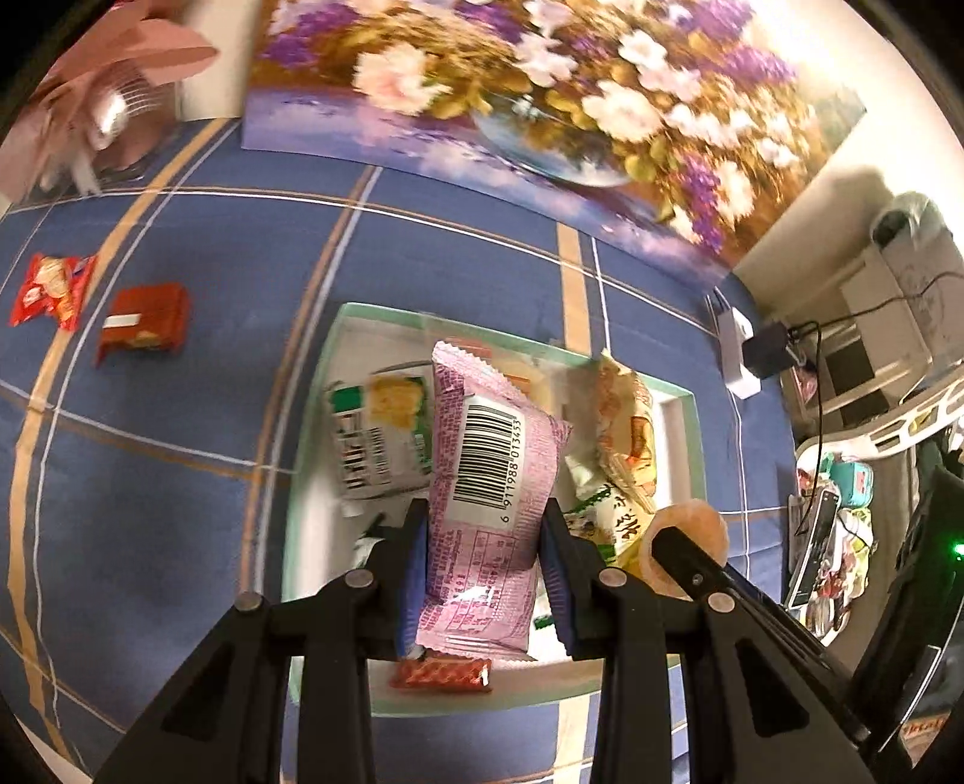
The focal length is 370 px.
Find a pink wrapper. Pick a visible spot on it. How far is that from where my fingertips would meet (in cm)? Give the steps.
Where the fingertips would meet: at (480, 510), depth: about 13.1 cm
Pink wrapper: at (497, 445), depth: about 11.4 cm
Forward = object depth - fingertip depth = 11.4 - 13.1 = -1.7 cm
Right of the fingertips: about 0.5 cm
Down from the fingertips: about -2.5 cm
Distance = sqrt(forward^2 + right^2 + down^2) = sqrt((-1.7)^2 + 0.5^2 + (-2.5)^2) = 3.1 cm
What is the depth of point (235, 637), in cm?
5.3
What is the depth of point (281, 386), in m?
0.21
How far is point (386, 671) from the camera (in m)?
0.17
